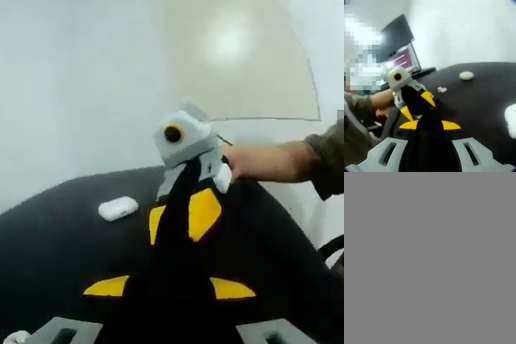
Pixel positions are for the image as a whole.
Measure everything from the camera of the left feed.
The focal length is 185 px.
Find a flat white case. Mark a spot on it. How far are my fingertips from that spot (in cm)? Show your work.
Where the fingertips would meet: pixel (166, 265), depth ≈ 12.4 cm
Flat white case: pixel (118, 209), depth ≈ 26.2 cm
Ahead = object depth - fingertip depth = 26.2 - 12.4 = 13.8 cm
Right of the fingertips ≈ -7.2 cm
Down from the fingertips ≈ -2.9 cm
Straight-line distance = sqrt(ahead^2 + right^2 + down^2) = sqrt(13.8^2 + (-7.2)^2 + (-2.9)^2) = 15.8 cm
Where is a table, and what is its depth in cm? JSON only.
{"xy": [42, 241], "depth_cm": 21.4}
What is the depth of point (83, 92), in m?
0.62
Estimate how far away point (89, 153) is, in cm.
70.0
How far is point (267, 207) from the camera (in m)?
0.23
